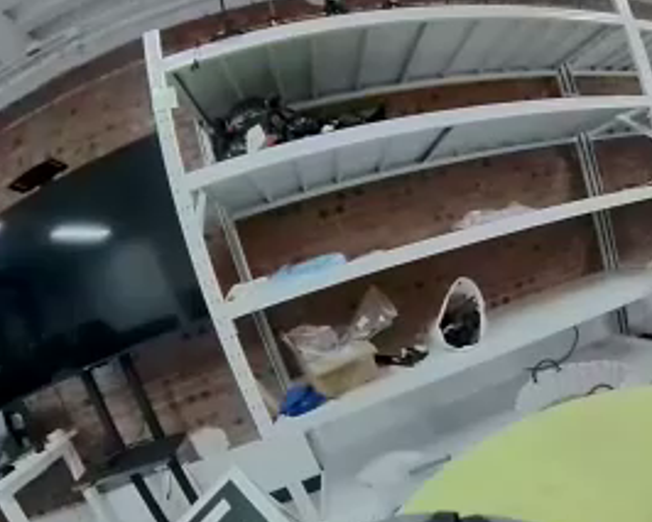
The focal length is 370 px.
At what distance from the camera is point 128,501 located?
71.24 inches

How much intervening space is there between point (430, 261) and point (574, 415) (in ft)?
4.951

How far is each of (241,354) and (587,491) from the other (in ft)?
3.569

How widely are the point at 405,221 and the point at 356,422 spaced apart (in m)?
1.072

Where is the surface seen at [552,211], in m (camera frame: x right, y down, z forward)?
(0.840, -0.218, 1.237)

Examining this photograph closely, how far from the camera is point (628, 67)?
185.9 centimetres

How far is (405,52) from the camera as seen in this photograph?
1.551 m

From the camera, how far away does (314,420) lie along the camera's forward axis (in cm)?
117.9

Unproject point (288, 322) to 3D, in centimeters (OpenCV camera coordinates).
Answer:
(-19.1, 29.4, 184.9)

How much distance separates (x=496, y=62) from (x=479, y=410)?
1.822 meters

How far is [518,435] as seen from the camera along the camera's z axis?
1.390 ft

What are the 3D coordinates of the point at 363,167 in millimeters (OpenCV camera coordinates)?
(162, -428, 1717)

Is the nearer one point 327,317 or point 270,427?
point 270,427

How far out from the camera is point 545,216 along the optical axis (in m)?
1.234

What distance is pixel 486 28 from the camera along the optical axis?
138.3cm

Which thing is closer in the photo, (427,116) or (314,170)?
(427,116)

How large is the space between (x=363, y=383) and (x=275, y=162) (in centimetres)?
80.0

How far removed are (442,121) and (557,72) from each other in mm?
1310

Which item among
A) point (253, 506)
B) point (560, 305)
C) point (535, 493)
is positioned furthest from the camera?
point (560, 305)

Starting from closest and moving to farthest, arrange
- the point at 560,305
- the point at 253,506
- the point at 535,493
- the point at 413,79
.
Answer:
1. the point at 253,506
2. the point at 535,493
3. the point at 560,305
4. the point at 413,79

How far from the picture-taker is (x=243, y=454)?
1.798m

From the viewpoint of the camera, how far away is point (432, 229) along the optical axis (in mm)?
1888
